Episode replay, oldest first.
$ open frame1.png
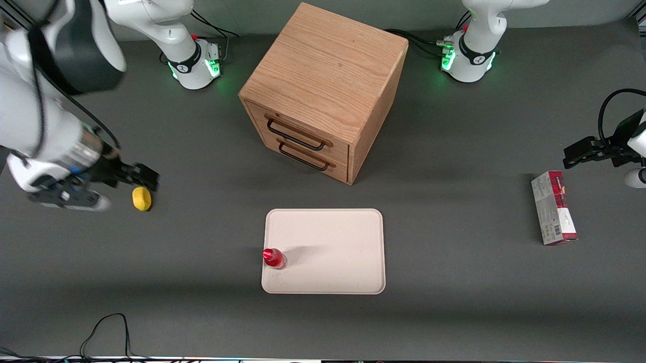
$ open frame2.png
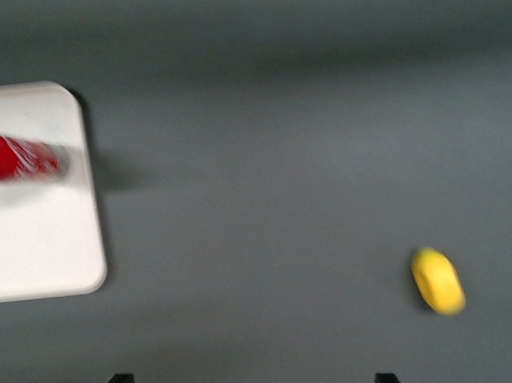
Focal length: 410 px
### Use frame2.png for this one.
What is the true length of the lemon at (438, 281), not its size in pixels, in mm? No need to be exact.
The span of the lemon at (438, 281) along its longest direction is 89 millimeters.

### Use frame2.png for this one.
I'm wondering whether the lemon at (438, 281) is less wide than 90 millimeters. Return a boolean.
True

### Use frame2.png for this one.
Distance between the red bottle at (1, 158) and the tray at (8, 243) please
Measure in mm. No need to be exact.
The estimated distance from the tray at (8, 243) to the red bottle at (1, 158) is 174 millimeters.

